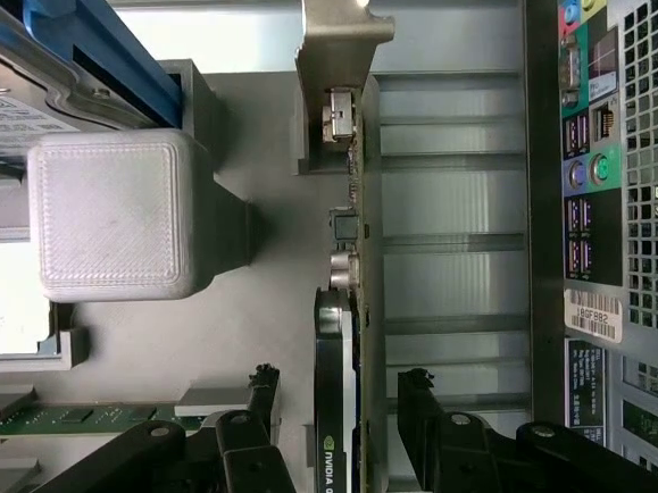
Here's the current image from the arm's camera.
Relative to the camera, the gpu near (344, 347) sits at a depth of 139 millimeters.
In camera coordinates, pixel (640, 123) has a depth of 158 millimeters.
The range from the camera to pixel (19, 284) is 193 millimeters.
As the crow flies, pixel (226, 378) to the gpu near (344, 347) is 99 millimeters.
